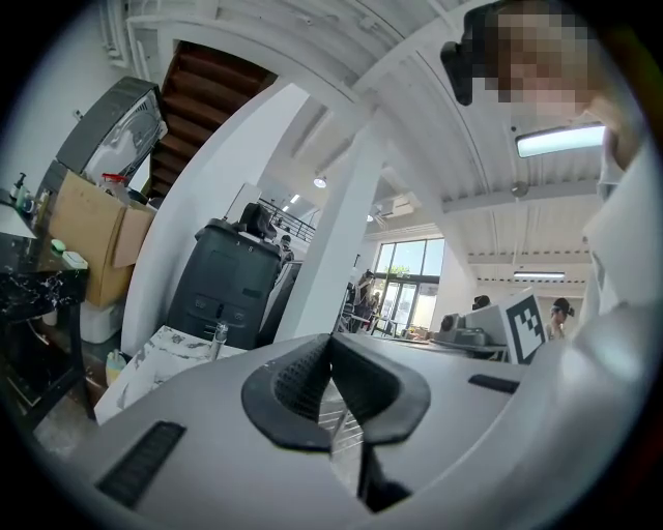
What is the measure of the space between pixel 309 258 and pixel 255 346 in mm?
705

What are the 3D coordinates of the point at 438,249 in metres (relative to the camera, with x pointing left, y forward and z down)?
(-4.192, 5.273, -0.420)

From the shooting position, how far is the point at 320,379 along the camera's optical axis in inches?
3.49

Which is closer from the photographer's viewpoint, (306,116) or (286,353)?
(286,353)

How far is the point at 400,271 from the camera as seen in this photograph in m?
6.21

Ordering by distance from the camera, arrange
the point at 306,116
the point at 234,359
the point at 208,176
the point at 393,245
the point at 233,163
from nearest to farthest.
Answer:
the point at 234,359 → the point at 208,176 → the point at 233,163 → the point at 306,116 → the point at 393,245

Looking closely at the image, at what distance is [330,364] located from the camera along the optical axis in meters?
0.10

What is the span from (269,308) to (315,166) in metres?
5.80

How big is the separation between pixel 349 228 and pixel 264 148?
74.21 inches

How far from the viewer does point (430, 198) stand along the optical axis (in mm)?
1687

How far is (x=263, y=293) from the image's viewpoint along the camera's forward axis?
3.038 ft

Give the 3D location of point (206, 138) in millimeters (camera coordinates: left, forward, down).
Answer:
(1397, 1218, -1403)

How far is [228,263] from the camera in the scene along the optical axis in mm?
790

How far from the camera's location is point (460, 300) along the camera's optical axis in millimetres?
4006

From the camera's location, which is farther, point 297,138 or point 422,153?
point 297,138

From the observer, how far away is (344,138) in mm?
4001

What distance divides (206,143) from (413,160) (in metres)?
1.83
